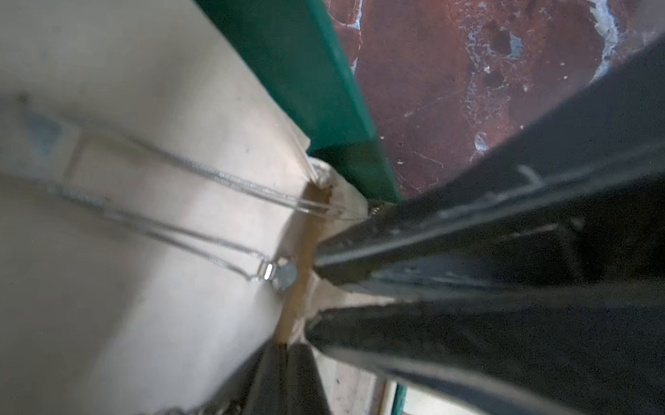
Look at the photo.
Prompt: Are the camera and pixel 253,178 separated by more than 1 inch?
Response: yes

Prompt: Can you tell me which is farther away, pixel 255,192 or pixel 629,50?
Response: pixel 629,50

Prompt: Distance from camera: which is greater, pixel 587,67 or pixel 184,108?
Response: pixel 587,67

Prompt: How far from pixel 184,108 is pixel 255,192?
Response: ~1.0 inches

